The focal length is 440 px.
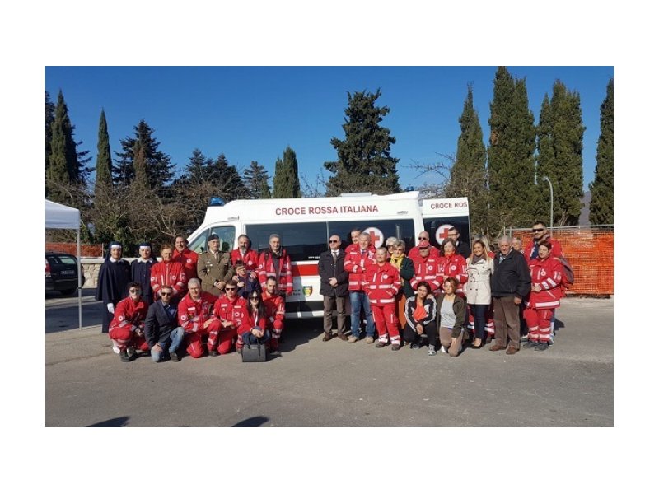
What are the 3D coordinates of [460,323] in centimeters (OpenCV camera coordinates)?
(194, 114, 655)

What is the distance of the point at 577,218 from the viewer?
27953mm

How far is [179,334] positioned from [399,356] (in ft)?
10.7

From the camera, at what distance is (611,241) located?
12.3 m

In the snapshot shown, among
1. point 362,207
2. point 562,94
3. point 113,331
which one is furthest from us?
point 562,94

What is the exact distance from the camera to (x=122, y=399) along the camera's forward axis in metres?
4.98

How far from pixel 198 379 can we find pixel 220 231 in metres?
3.26

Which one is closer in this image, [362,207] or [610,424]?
[610,424]

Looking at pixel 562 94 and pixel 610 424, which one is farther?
pixel 562 94

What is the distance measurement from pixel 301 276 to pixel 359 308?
125cm

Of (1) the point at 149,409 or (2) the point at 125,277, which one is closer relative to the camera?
(1) the point at 149,409

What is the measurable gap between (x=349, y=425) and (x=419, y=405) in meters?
0.88

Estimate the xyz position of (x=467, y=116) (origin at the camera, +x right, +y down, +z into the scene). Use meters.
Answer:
(10.54, -9.98, 33.94)

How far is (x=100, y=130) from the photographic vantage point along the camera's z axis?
33.3 metres

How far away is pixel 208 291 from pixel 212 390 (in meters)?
2.40

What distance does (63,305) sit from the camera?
1316 centimetres

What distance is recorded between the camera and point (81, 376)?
5973mm

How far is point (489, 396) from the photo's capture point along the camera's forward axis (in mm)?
4859

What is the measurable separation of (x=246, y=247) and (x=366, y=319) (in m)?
2.38

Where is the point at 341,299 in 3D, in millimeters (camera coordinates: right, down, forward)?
(204, 892, 7578)

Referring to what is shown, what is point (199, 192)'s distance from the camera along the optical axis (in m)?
23.8

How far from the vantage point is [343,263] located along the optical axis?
7488mm

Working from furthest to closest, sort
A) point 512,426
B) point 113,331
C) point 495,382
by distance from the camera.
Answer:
point 113,331, point 495,382, point 512,426
